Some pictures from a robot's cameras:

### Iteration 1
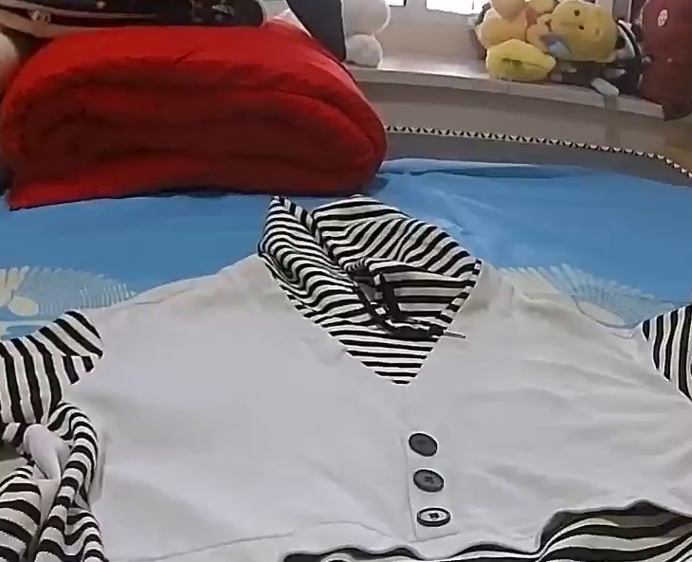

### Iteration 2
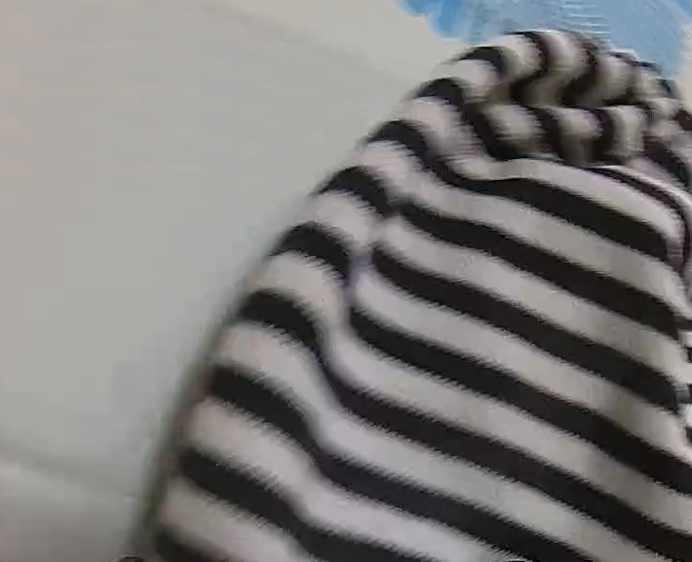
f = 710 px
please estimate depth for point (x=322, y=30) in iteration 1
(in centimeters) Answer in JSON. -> {"value_cm": 121.6}
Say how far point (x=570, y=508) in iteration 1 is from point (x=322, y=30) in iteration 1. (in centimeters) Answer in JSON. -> {"value_cm": 101.1}
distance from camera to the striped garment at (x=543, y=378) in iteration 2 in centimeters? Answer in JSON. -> {"value_cm": 17.0}
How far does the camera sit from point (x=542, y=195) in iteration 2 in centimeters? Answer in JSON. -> {"value_cm": 18.5}
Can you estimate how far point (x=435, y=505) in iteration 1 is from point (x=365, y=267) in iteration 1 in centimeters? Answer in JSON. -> {"value_cm": 33.1}
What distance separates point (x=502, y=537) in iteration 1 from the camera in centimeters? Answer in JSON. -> {"value_cm": 39.4}
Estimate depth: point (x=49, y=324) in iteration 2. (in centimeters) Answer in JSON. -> {"value_cm": 17.0}
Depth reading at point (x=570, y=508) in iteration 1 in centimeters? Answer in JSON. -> {"value_cm": 41.9}
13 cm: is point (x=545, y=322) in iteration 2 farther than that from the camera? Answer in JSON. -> {"value": true}
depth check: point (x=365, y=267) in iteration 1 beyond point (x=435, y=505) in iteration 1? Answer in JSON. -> {"value": true}
